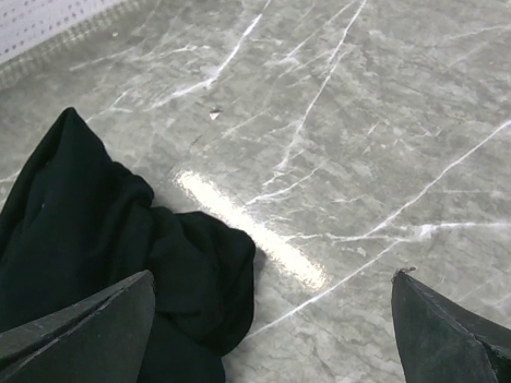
1. For alignment with the black cloth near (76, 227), what lateral step should the arm take?
141 mm to the left
2. How far in front of the end effector tip, along its axis, is the black cloth?
About 110 mm
